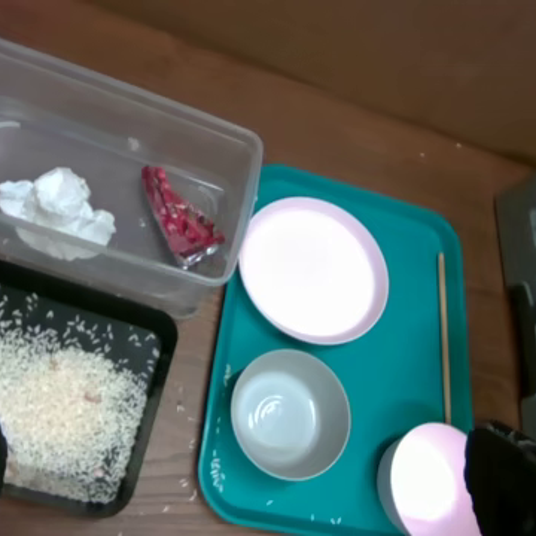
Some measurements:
### Give the distance from the end effector fingertips to the red wrapper near [195, 238]. Report lengths in cm.
42.7

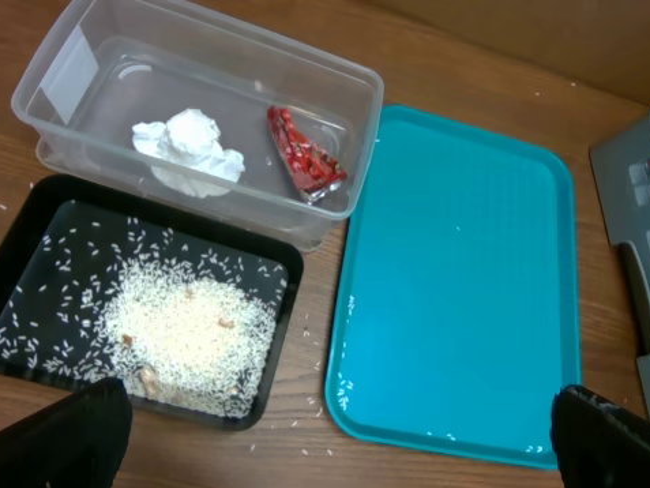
### Give the distance from the end effector fingertips to the black tray near [62, 190]. Report lengths in cm.
45.0

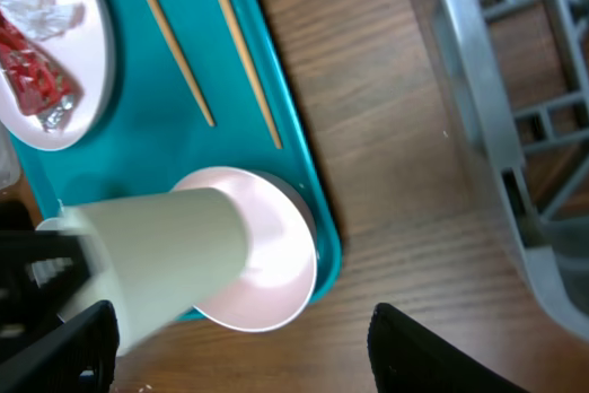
### Give the distance from the end effector fingertips to the red wrapper near [40, 84]. Report lengths in cm.
32.8

